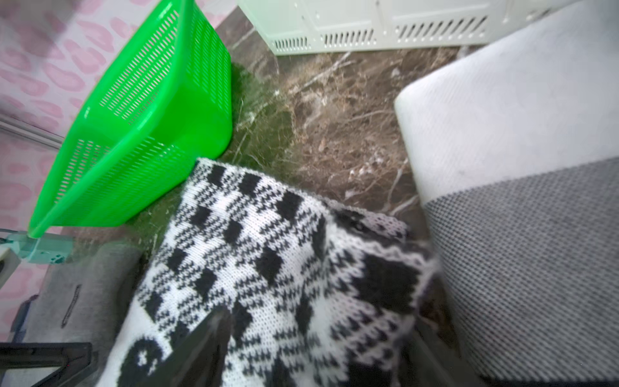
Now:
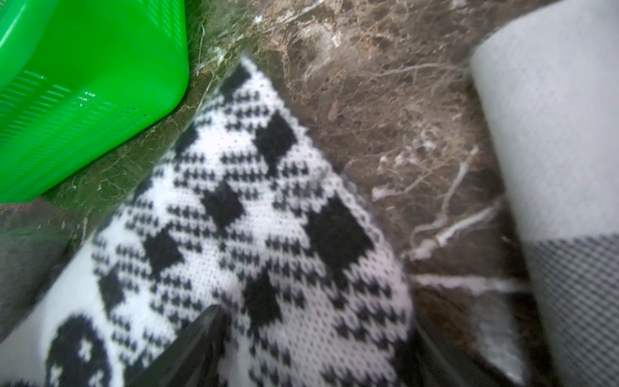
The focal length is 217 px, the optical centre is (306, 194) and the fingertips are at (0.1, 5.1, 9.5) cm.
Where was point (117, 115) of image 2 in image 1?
[187, 159]
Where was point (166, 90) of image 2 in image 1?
[218, 141]
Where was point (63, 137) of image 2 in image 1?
[150, 178]
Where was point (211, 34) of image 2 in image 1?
[247, 104]
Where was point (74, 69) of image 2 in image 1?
[170, 132]
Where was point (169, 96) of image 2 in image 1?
[220, 145]
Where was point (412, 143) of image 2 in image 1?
[369, 160]
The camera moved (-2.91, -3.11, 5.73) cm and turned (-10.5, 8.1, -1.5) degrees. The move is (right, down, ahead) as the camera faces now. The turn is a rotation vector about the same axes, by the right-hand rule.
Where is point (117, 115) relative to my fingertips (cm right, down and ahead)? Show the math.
Match in image 1: (187, 159)
Lens distortion: small
Corrected for the turn = (187, 159) rotated by (10.5, -8.1, 1.5) degrees = (137, 107)
Shift in x = 137 - 117 = 20 px
Pixels from centre = 137 - 306 = -169 px
Depth = (focal length * move right - pixels from centre * move ahead) / shift = (217 * (-2.91) - (-169) * 5.73) / 20 = (-631.47 - (-968.37)) / 20 = 336.9 / 20 = 16.8 cm
Right of the camera ~ -14.7 cm
Down from the camera ~ -5.7 cm
From the fingertips = (right, down, depth) - fingertips = (-14.7, -5.7, 16.8) - (0.1, 5.1, 9.5) = (-14.8, -10.8, 7.3) cm
Between the fingers? no
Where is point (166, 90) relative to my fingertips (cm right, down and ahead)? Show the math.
Match in image 1: (218, 141)
Lens distortion: small
Corrected for the turn = (218, 141) rotated by (10.5, -8.1, 1.5) degrees = (174, 87)
Shift in x = 174 - 166 = 8 px, too small to triangulate
Depth ~ 17.4 cm
Right of the camera ~ -11.3 cm
Down from the camera ~ -7.8 cm
From the fingertips = (right, down, depth) - fingertips = (-11.3, -7.8, 17.4) - (0.1, 5.1, 9.5) = (-11.4, -12.9, 7.9) cm
Between the fingers? no
